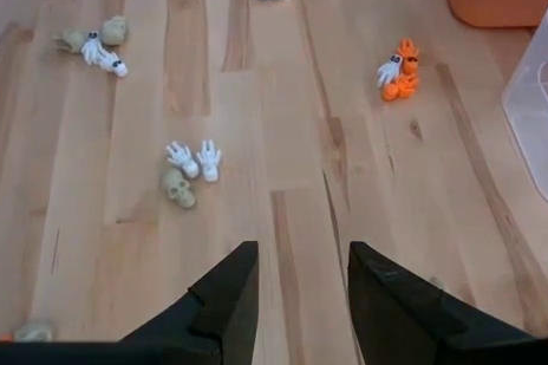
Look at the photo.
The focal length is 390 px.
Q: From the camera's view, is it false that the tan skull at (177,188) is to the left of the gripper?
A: no
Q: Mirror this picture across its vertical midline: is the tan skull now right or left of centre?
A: right
